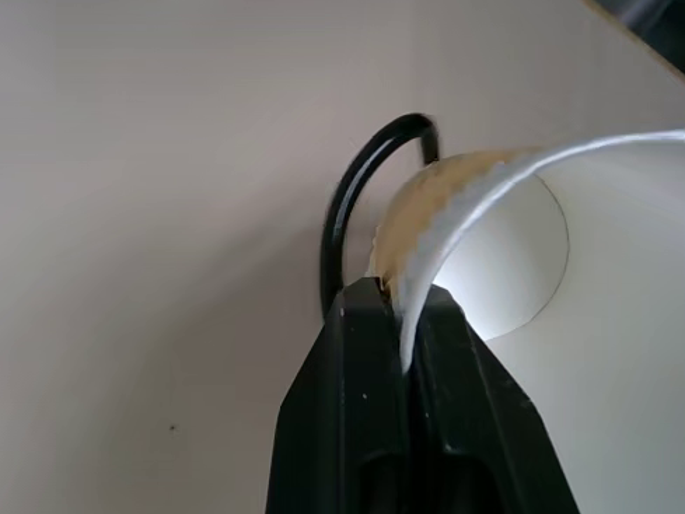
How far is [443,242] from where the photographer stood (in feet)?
0.248

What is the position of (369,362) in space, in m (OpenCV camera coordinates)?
(0.003, 0.013, 0.066)

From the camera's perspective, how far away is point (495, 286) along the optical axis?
16.4cm

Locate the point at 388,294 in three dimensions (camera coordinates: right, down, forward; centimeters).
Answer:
(0.7, 0.5, 8.0)

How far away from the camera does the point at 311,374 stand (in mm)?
67

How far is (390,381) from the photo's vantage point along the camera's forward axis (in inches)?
2.54

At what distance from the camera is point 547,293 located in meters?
0.165

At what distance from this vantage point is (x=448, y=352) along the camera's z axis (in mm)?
69

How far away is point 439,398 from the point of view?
64 mm

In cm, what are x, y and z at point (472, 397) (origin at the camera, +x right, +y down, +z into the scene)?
(1.5, 1.6, 6.4)

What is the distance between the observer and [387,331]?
0.071 metres

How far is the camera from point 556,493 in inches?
2.30
